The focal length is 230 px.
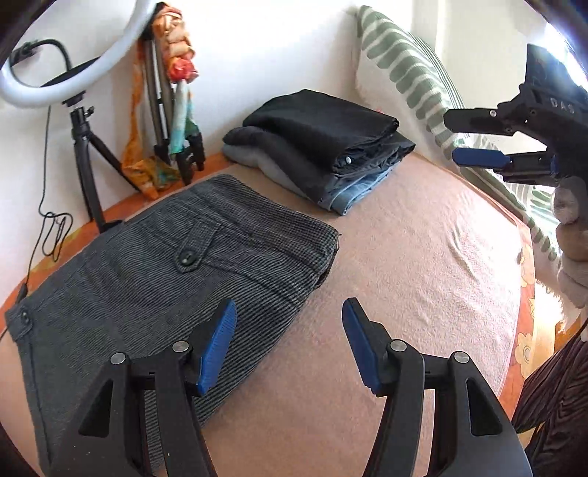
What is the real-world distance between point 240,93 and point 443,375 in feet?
1.65

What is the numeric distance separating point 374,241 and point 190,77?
1.082 ft

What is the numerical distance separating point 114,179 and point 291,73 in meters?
0.44

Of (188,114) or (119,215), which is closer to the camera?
(188,114)

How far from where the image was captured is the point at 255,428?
0.424 feet

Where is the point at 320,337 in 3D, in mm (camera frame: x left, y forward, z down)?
(-27, 186, 84)

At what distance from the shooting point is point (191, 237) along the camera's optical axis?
221 millimetres

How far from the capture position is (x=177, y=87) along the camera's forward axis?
0.736ft

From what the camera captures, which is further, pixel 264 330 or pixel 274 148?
pixel 274 148

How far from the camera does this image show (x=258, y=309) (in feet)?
0.55

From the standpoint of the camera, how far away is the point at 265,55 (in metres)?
0.35

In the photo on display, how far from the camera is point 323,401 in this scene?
146mm

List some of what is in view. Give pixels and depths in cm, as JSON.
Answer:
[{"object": "folded grey pants", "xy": [154, 264], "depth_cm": 20.1}]

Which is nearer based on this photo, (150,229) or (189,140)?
(150,229)

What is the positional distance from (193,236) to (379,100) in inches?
22.76

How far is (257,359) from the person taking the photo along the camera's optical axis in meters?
0.15

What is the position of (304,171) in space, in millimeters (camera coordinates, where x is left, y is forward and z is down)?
(-19, 273, -88)

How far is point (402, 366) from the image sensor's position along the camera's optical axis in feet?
0.20
